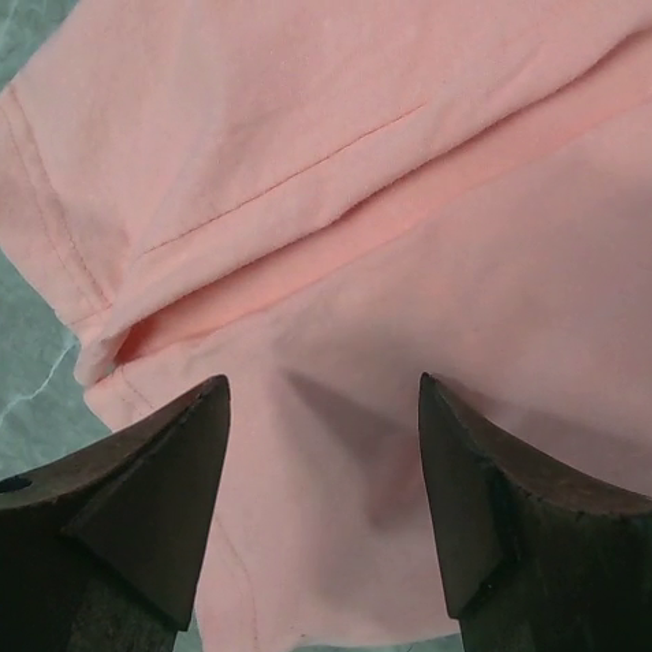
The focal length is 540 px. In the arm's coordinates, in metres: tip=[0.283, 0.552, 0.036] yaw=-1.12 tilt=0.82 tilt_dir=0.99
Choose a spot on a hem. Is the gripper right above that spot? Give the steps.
Hem: pixel (60, 226)
Where the gripper would land: (336, 384)
Gap right in the picture ≈ -0.113 m
Gap up in the picture ≈ 0.044 m
Picture right, in the arm's axes = (cos(yaw), sin(yaw)) = (cos(-1.12), sin(-1.12)) = (0.436, -0.900)
Picture up, in the arm's axes = (-sin(yaw), cos(yaw)) = (0.900, 0.436)
Move = gap right × picture right + gap up × picture up = -0.113 × (0.436, -0.900) + 0.044 × (0.900, 0.436) = (-0.010, 0.121) m
New position = tip + move = (0.283, 0.552) + (-0.010, 0.121) = (0.273, 0.673) m
Distance to move = √((-0.010)² + 0.121²) = 0.121 m
Lined up (within 0.02 m)? 0.121 ≥ 0.02, so no
